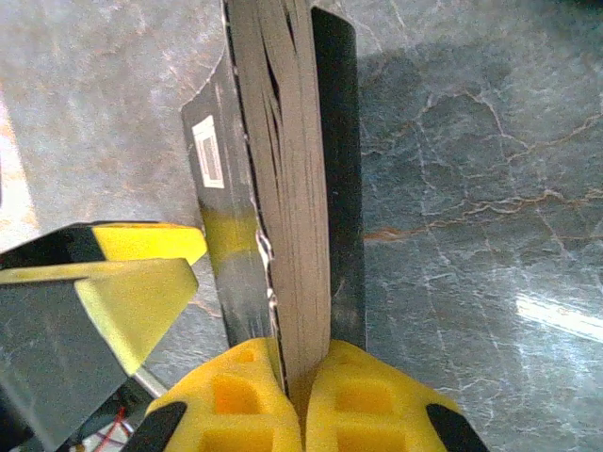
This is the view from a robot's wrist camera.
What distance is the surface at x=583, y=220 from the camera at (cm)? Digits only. 9.8
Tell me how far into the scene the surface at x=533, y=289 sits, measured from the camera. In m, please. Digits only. 0.111
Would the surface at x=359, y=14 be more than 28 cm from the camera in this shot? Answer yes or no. No
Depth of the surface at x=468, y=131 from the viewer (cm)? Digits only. 11.2
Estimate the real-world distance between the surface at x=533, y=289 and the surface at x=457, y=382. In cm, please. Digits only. 4.9
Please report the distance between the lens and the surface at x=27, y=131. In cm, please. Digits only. 44.2
